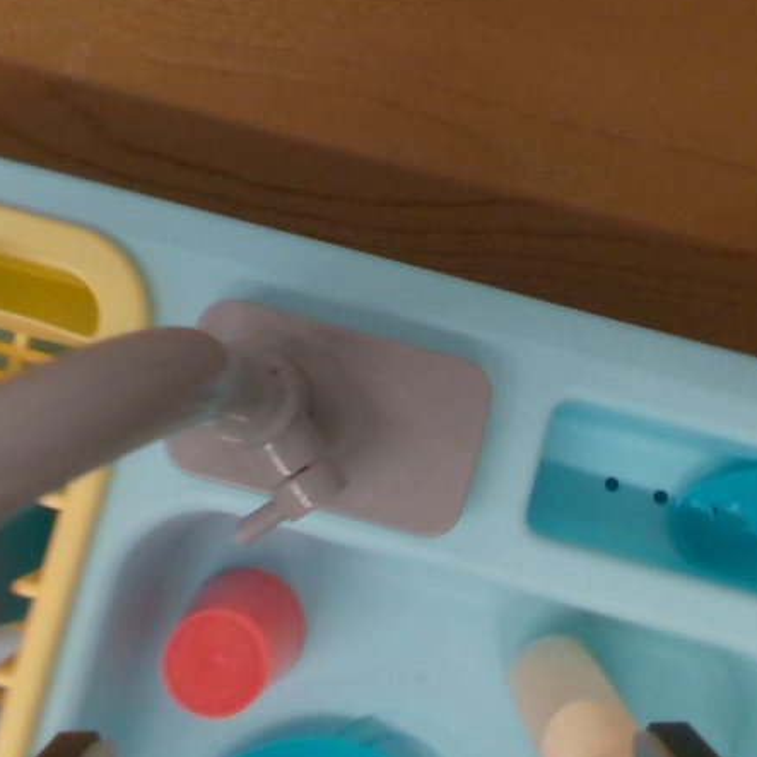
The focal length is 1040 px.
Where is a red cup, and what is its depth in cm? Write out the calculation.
Location: (238, 639)
Edge pixels: (193, 605), (270, 682)
Apparent size = √((270 − 193)² + (682 − 605)²) = 109 px
Real size ≈ 3.2 cm
Depth = focal length × real size ÷ apparent size = 1040 × 3.2 ÷ 109 = 30.5 cm
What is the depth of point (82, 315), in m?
0.31
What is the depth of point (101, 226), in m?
0.30
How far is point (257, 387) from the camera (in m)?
0.21
